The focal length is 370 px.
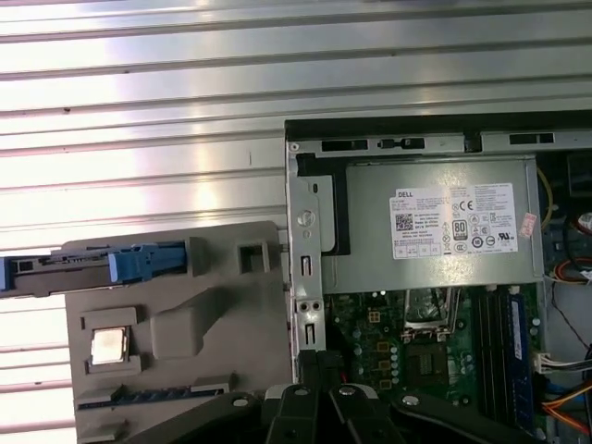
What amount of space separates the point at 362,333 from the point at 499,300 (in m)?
0.137

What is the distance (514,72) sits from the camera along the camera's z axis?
391mm

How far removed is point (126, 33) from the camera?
384 millimetres

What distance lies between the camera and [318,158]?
8.33 inches

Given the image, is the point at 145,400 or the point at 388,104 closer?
the point at 145,400

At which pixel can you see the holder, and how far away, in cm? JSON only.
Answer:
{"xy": [185, 324], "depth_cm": 22.9}

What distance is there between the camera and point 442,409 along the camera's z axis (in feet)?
0.342

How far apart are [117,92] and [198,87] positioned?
0.085 meters

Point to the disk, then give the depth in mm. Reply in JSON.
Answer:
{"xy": [139, 264], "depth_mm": 227}

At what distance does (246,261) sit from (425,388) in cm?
21.5

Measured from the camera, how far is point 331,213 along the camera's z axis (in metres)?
0.209

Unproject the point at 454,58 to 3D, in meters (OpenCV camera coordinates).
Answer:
(0.172, -0.180, 0.390)

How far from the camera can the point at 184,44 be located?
38.4 cm

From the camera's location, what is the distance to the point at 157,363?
0.362 meters

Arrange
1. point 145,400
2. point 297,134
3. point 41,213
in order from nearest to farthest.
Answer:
1. point 297,134
2. point 145,400
3. point 41,213

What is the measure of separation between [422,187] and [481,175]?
0.038 metres

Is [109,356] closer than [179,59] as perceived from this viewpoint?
Yes

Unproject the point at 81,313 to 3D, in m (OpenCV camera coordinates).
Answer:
(-0.206, 0.085, 0.354)

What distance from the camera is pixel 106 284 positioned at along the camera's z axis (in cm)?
21.9
